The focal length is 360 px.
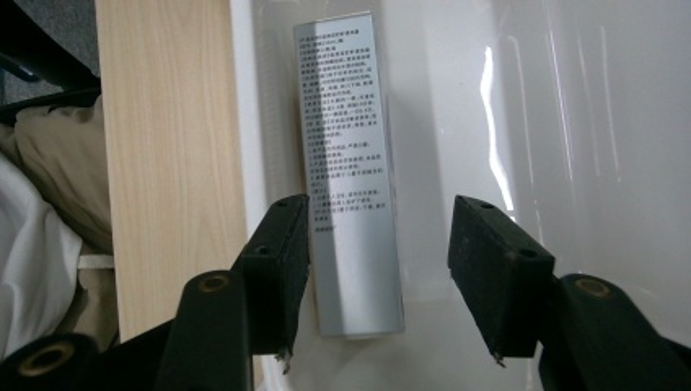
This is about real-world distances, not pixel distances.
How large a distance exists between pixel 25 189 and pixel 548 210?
1.420 ft

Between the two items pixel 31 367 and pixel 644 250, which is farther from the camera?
pixel 644 250

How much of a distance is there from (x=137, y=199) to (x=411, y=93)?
0.684ft

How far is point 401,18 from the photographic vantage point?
0.243 meters

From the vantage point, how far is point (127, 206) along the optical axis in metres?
0.255

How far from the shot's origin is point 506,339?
74 millimetres

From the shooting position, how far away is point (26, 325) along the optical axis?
0.970ft

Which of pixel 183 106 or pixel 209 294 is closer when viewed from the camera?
pixel 209 294

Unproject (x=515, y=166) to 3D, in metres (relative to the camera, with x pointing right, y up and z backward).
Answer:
(0.112, 0.018, -0.232)

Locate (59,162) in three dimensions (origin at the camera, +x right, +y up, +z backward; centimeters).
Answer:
(-28.0, 3.2, -34.4)

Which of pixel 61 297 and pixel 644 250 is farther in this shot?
pixel 61 297

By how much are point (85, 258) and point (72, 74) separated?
30.0 cm

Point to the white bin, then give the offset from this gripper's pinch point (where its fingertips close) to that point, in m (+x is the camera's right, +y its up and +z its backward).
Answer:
(507, 106), offset (0.099, 0.065, -0.122)

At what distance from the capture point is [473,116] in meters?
0.236

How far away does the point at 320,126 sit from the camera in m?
0.152

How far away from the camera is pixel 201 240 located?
0.817ft

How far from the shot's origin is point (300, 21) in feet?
0.834

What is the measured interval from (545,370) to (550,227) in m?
0.187
